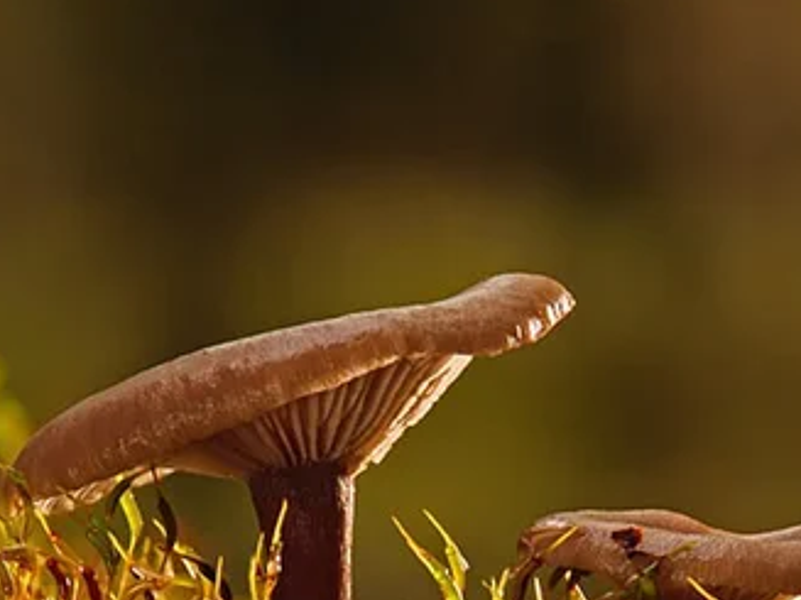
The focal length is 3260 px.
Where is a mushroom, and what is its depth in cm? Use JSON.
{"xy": [295, 446], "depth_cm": 33.2}
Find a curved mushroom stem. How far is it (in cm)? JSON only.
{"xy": [312, 596], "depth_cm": 33.1}
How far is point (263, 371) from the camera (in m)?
0.298
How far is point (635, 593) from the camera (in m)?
0.331
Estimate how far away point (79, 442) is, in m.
0.306
